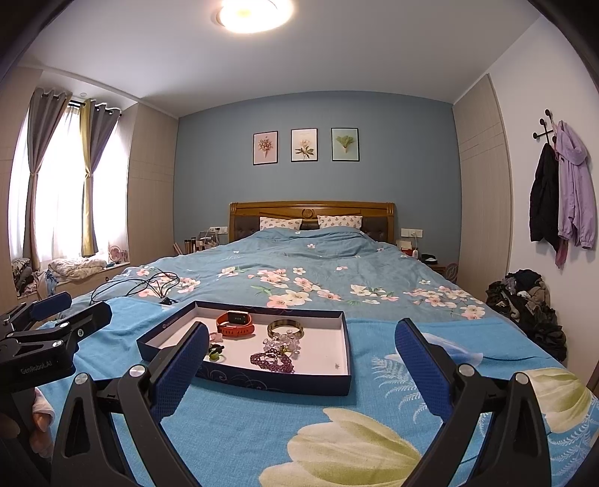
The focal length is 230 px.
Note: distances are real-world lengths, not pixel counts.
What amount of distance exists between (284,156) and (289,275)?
1.871 m

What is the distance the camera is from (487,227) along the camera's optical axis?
5.299 ft

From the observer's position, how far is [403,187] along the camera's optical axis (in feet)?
7.273

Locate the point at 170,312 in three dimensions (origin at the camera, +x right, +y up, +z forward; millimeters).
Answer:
(-273, -110, 417)

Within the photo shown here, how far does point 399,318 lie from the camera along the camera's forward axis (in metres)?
0.597

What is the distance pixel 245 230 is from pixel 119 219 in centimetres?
152.6

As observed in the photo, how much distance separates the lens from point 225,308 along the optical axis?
1.402 feet

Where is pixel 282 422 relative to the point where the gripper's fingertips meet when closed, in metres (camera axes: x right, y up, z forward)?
(-0.019, -0.128, 0.060)

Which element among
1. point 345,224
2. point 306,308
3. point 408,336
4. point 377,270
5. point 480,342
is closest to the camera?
point 408,336

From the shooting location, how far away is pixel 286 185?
2433mm

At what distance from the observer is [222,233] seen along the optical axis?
2.645 meters

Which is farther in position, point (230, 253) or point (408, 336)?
point (230, 253)

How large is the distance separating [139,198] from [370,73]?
9.362ft

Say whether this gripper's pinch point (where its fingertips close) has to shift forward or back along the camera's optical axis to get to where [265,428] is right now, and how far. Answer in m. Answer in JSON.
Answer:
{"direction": "forward", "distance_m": 0.050}

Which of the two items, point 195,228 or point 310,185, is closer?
point 310,185

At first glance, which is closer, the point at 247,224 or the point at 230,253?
the point at 230,253

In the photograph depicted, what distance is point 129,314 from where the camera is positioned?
39.1 centimetres

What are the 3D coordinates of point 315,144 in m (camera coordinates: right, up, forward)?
(0.166, 1.265, 2.298)

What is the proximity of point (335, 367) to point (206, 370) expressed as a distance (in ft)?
0.554

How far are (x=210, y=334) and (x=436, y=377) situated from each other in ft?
1.127

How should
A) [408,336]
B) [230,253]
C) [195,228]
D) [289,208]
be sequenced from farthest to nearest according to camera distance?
[195,228]
[289,208]
[230,253]
[408,336]

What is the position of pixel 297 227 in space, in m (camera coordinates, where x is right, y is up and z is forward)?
(-0.035, 0.321, 2.281)

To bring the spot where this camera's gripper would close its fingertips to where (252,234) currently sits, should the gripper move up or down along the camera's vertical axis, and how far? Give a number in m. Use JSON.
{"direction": "up", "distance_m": 0.279}

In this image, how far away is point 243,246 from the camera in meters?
1.814

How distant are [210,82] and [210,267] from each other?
83.22 inches

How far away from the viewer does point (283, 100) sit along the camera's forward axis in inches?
88.95

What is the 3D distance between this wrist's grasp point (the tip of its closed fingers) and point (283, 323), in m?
0.296
